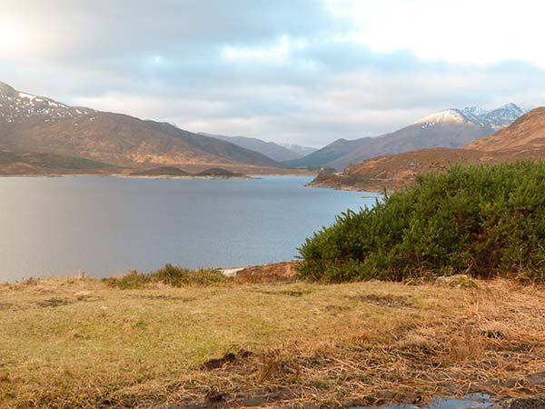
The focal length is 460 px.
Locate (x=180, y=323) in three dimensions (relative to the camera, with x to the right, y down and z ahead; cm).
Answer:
(-136, 174, 677)

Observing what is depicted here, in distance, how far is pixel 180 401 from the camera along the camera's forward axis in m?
4.36

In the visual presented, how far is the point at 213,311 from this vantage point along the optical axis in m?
7.42

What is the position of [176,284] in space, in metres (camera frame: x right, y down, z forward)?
(-2.89, 2.40, 13.86)

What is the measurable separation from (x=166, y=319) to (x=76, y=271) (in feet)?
107

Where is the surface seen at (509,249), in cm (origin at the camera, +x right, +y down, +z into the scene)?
(529, 101, 1028)

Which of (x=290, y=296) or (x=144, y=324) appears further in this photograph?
(x=290, y=296)

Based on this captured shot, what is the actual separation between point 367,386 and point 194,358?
2023mm

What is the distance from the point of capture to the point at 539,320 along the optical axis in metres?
6.97

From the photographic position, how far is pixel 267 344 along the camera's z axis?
5.98 metres

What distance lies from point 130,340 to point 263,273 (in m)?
19.6

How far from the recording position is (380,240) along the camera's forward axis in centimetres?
1150

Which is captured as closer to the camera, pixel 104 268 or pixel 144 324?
pixel 144 324

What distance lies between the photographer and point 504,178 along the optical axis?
1195cm

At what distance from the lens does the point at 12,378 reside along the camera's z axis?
4672mm

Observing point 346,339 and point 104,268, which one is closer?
point 346,339

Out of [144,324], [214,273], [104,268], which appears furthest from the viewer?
[104,268]

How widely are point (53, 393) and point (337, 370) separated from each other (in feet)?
9.52

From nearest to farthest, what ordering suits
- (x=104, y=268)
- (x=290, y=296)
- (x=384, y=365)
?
(x=384, y=365) < (x=290, y=296) < (x=104, y=268)

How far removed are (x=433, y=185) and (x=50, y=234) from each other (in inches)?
2130

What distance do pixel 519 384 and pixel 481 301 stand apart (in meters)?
3.59

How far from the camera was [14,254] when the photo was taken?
43.4m

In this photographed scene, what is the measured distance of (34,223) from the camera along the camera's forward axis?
217 feet
